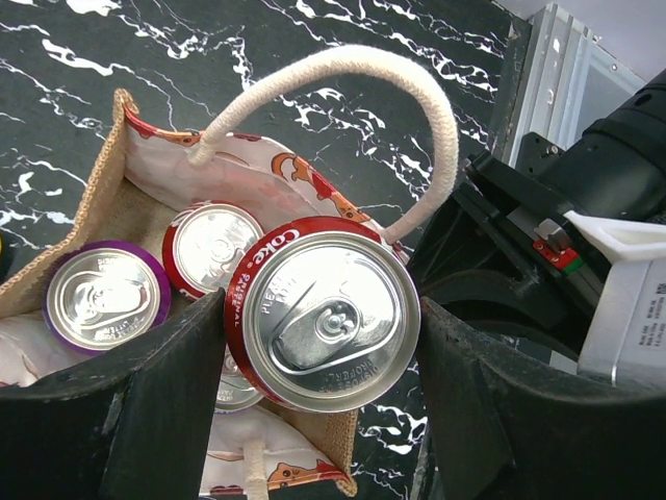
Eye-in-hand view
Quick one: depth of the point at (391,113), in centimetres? 42.9 centimetres, roughly.
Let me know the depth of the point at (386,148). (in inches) The point at (386,148) sits about 16.6 inches away.
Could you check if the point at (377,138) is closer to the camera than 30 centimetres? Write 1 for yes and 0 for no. 0
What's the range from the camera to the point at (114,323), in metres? 0.215 metres from the camera.
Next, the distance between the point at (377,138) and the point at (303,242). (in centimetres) Looks like 32.3 centimetres.
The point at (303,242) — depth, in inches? Roughly 4.9 inches.
